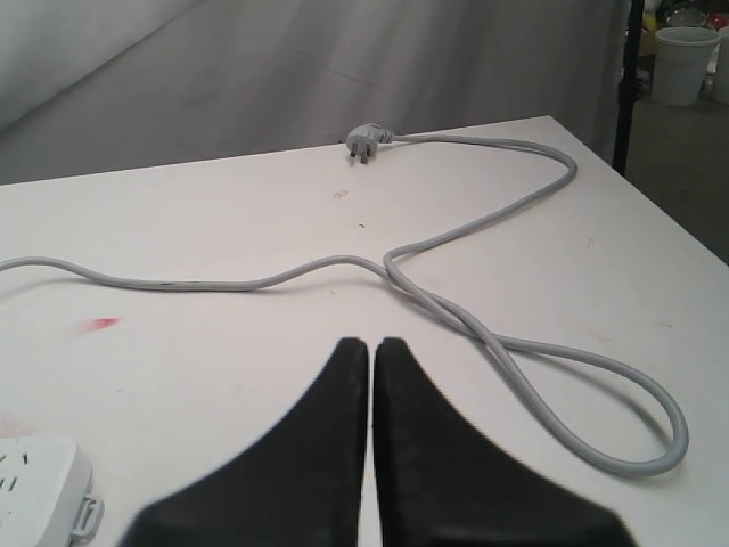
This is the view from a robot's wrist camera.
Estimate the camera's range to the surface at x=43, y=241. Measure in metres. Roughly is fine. 0.53 metres
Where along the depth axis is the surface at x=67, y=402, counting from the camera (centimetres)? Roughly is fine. 36 centimetres
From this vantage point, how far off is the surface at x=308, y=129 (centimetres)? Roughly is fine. 96 centimetres
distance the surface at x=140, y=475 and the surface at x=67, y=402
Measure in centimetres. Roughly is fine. 9 centimetres
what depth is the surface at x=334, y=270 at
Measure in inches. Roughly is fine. 18 inches
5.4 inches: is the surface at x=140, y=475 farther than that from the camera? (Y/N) Y
